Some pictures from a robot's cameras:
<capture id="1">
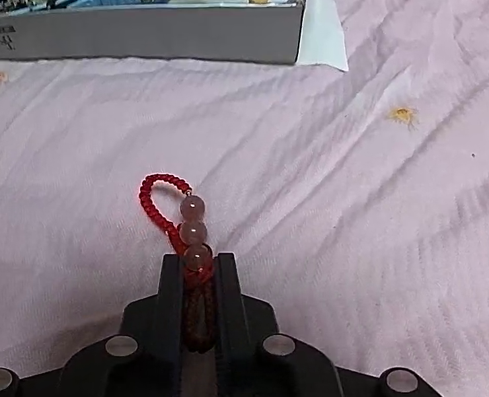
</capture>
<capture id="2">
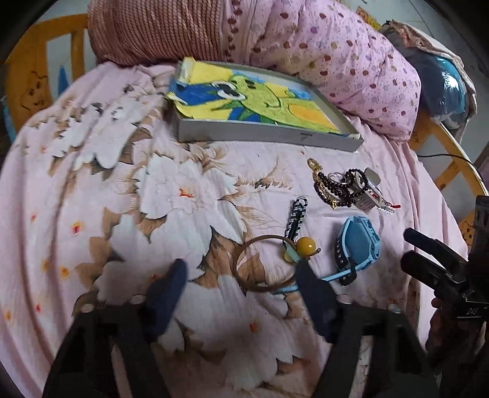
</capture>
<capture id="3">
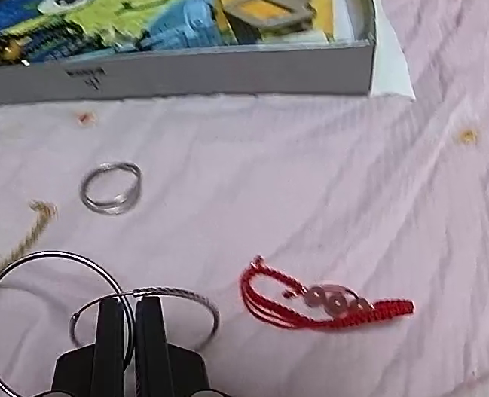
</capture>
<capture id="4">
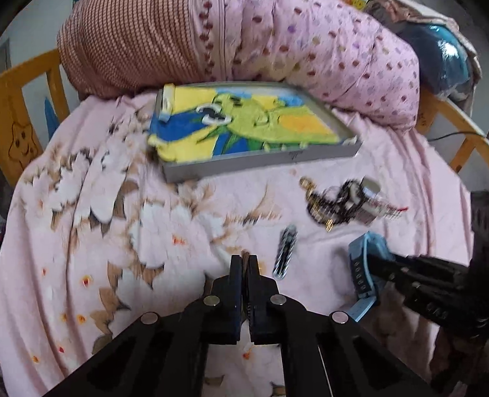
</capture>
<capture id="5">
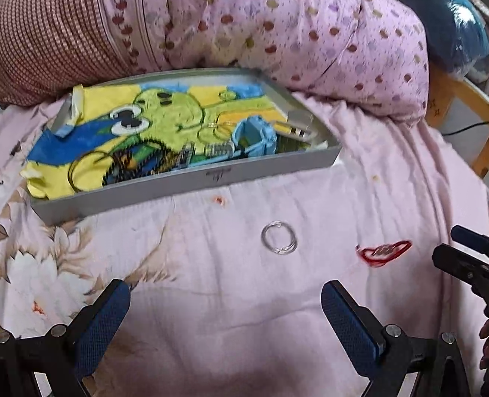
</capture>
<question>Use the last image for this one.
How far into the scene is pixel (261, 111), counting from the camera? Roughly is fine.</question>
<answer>0.35 m</answer>
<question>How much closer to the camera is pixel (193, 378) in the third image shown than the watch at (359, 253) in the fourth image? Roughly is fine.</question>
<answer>0.07 m</answer>
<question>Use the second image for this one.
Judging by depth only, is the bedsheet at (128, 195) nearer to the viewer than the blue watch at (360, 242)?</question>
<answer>Yes</answer>
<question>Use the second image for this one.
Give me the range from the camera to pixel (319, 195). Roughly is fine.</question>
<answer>0.22 m</answer>
